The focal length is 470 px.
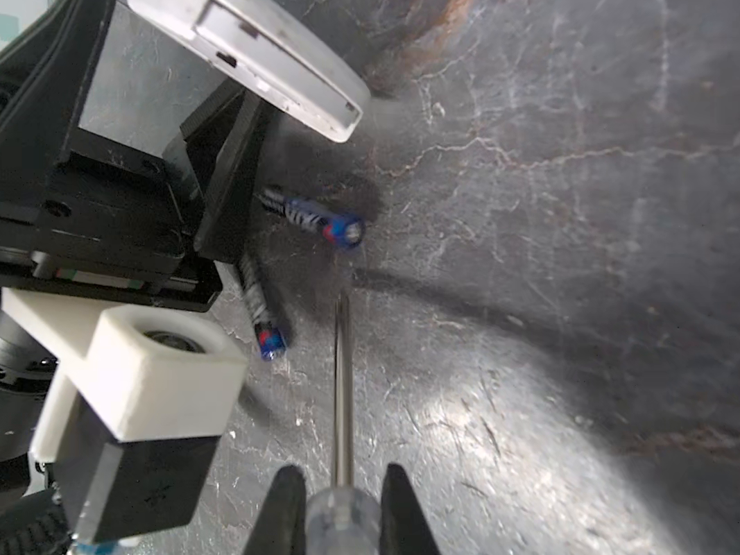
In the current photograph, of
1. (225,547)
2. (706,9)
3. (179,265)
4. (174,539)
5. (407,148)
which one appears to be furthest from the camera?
(174,539)

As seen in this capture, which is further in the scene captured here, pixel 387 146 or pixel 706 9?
pixel 387 146

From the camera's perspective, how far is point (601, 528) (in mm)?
109

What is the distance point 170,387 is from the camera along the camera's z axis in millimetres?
109

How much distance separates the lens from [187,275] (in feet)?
0.63

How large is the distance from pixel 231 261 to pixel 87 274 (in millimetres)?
52

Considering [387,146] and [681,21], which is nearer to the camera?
[681,21]

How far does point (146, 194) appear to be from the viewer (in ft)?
0.62

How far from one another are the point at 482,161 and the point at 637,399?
0.06 meters

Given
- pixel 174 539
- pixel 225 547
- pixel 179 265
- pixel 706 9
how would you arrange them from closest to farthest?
pixel 706 9 < pixel 179 265 < pixel 225 547 < pixel 174 539

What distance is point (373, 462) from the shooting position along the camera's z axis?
0.520 feet

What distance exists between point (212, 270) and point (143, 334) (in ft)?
0.30

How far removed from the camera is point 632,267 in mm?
98

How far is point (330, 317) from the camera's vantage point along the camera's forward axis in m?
0.17

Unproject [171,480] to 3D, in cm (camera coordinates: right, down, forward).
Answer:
(-5.0, 4.7, 11.8)

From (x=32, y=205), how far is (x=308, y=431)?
0.12m

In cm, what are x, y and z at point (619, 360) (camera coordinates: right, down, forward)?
(5.1, 1.5, 10.2)

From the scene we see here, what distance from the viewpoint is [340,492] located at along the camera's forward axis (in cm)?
9.2

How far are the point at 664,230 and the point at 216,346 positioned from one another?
0.349 feet

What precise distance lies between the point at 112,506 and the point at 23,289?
0.08 metres

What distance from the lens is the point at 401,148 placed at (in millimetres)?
137

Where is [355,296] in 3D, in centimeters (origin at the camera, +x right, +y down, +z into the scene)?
(-0.6, 0.5, 15.8)

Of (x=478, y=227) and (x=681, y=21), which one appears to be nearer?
(x=681, y=21)
